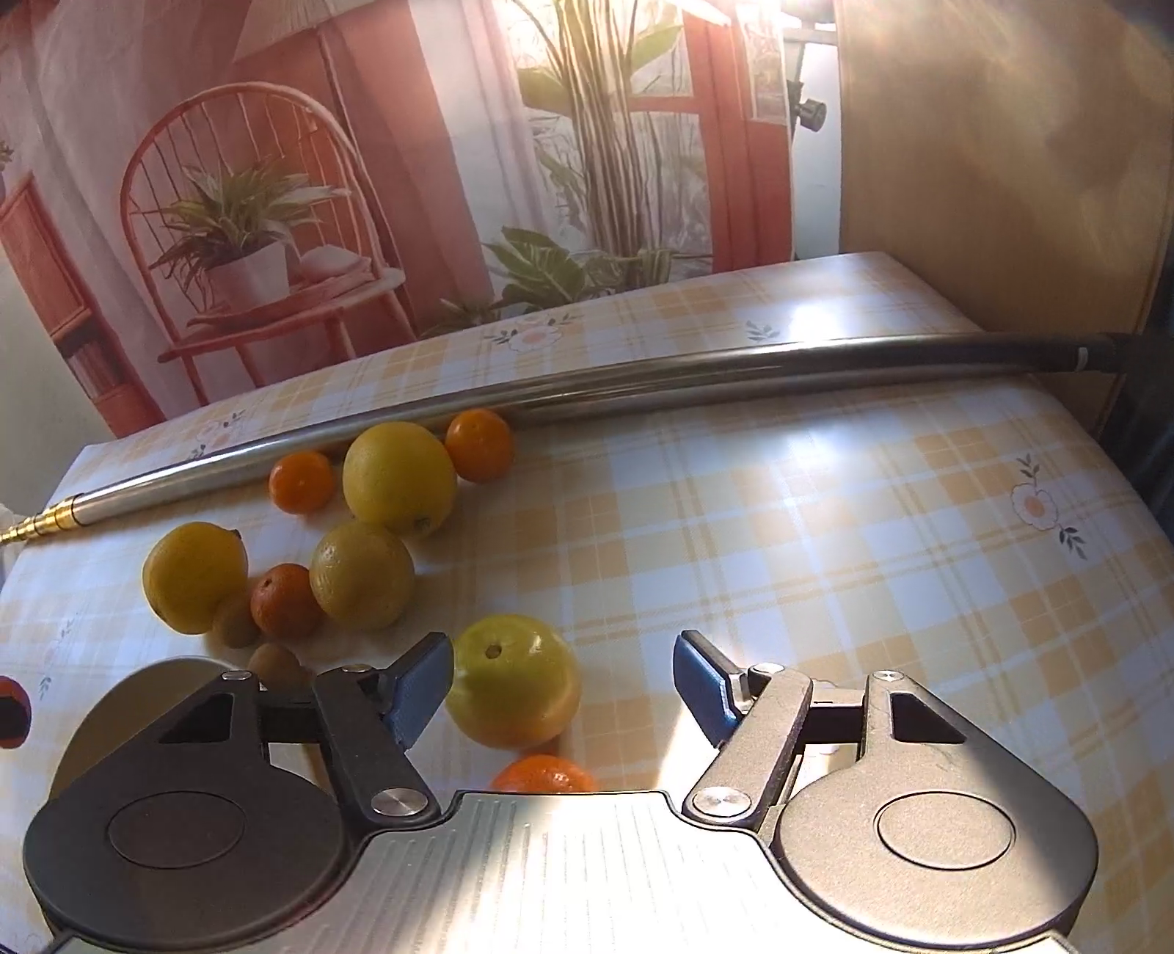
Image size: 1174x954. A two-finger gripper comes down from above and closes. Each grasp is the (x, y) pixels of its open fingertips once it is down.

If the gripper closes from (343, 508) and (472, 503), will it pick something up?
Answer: Yes

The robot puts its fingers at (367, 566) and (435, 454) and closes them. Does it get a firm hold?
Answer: No

